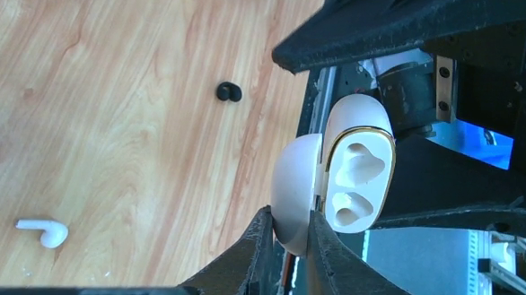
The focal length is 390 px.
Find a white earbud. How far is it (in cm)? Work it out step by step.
Location: (52, 234)
Edge pixels: (21, 219), (65, 241)
Span in the image = sqrt((65 - 21)^2 + (241 - 219)^2) = 49 px
True span: about 3.2 cm
Distance from the camera = focal length * true span / span in the image = 390 * 3.2 / 49 = 25.5 cm
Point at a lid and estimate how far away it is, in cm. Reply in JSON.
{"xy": [298, 187], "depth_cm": 12.6}
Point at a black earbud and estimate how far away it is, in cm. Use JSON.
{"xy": [228, 91], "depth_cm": 40.4}
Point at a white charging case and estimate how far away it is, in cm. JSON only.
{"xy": [358, 177], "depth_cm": 13.5}
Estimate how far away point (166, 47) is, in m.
0.369
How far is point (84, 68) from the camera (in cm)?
31.4
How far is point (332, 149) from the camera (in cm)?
12.8
